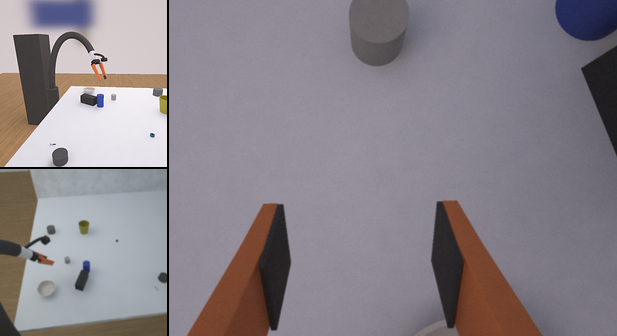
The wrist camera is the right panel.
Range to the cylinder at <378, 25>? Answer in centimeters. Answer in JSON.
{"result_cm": 20.1}
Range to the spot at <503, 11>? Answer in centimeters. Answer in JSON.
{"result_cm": 24.2}
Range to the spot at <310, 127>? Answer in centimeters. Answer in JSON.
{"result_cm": 22.7}
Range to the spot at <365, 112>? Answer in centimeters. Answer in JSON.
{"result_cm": 23.0}
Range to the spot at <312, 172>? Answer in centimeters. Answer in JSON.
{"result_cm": 22.4}
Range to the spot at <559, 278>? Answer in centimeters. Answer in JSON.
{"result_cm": 22.9}
